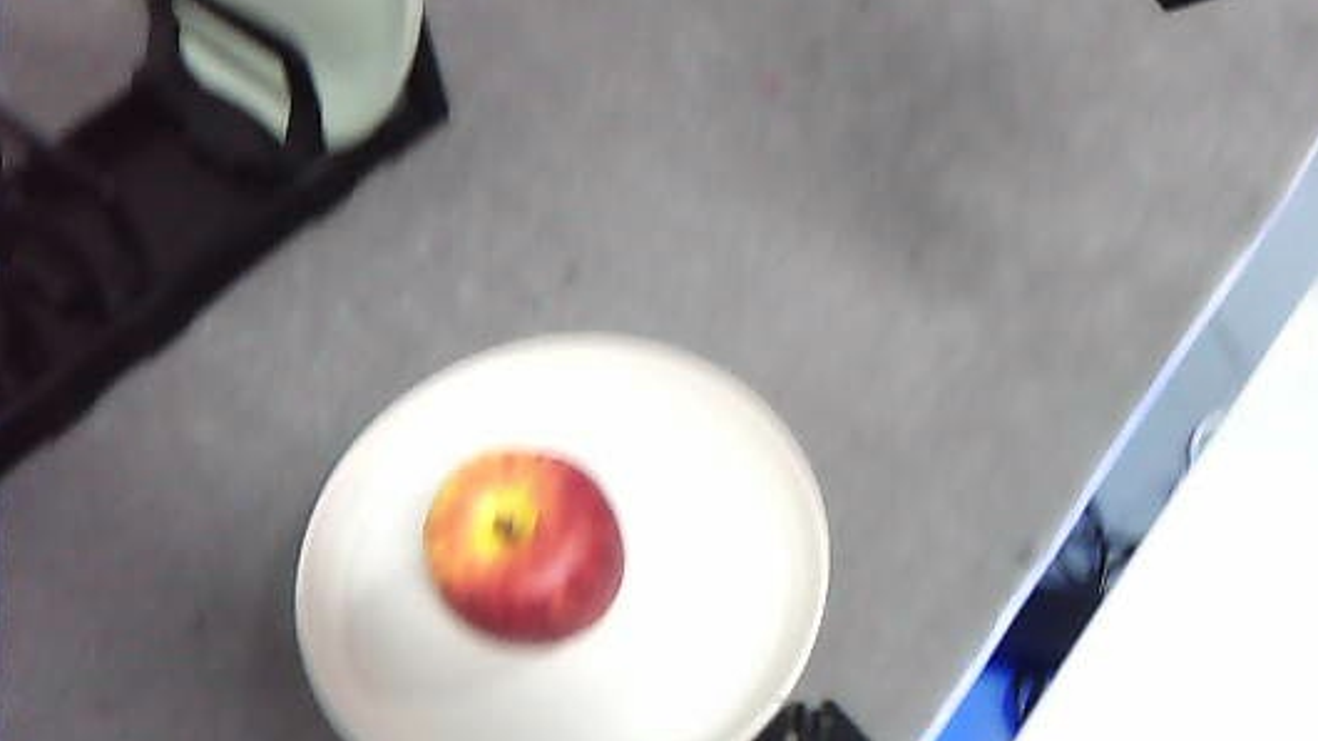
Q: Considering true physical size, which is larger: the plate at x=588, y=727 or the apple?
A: plate
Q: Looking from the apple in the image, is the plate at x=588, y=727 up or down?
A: down
